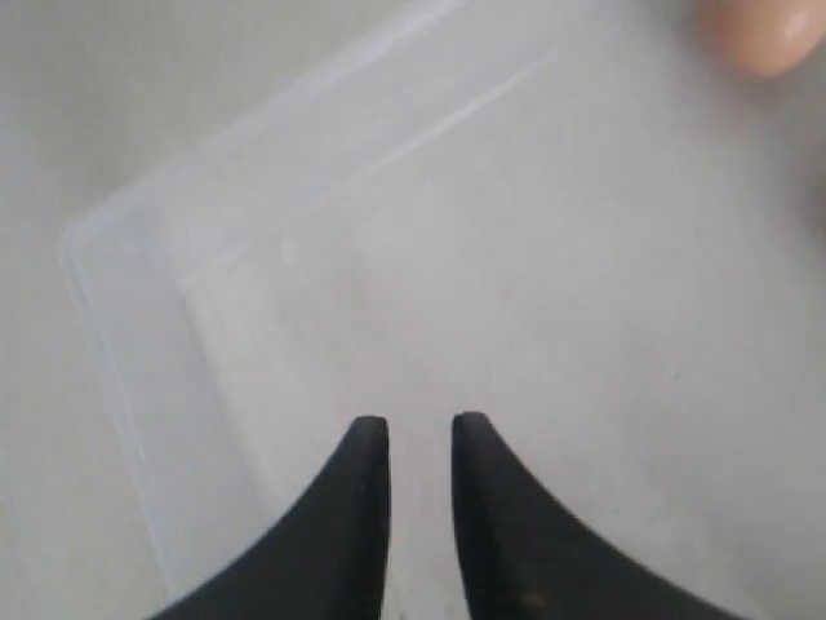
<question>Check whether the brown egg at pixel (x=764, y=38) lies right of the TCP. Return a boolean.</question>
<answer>True</answer>
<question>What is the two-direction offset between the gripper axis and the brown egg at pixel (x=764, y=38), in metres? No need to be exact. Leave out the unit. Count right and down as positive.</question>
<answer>[0.12, -0.08]</answer>
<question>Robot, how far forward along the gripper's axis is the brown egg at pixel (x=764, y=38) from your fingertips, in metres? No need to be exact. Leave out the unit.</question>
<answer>0.12</answer>
